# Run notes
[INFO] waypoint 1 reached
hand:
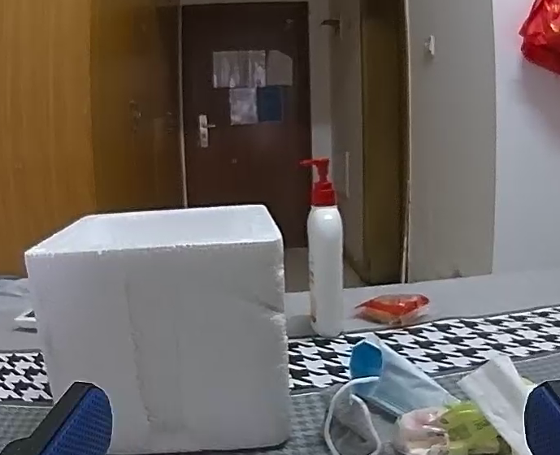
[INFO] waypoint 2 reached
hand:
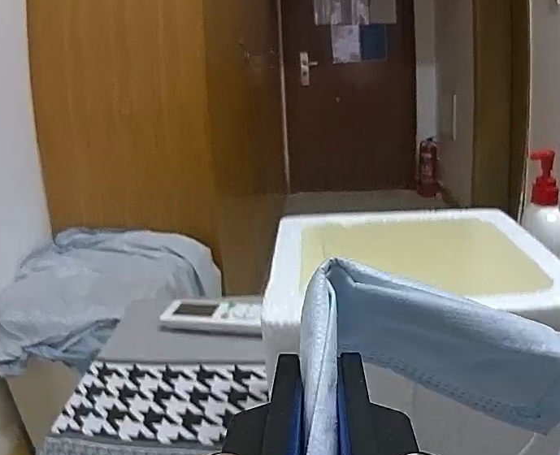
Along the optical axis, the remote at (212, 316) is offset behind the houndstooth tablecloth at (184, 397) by 0.12 metres.
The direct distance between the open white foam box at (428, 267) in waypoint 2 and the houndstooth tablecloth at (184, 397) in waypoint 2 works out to 0.25 metres.
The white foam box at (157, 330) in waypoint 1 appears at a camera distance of 0.33 metres.
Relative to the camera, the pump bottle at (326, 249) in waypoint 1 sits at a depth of 0.54 metres.
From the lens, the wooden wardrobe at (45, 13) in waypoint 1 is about 1.38 metres away.
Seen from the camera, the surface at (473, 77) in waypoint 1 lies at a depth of 1.59 metres.
